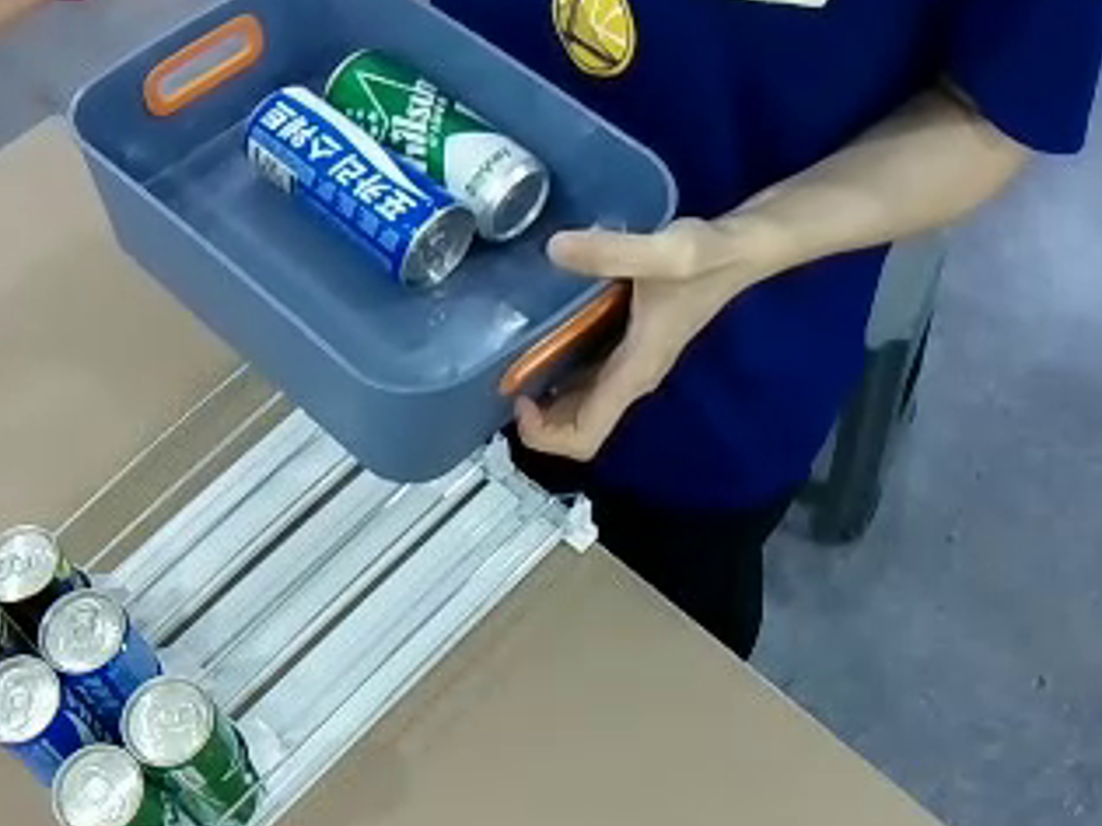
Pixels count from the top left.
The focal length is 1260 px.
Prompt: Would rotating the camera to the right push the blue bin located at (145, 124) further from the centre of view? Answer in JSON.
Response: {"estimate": "yes"}

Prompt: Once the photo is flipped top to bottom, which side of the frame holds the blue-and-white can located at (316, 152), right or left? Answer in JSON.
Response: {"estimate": "left"}

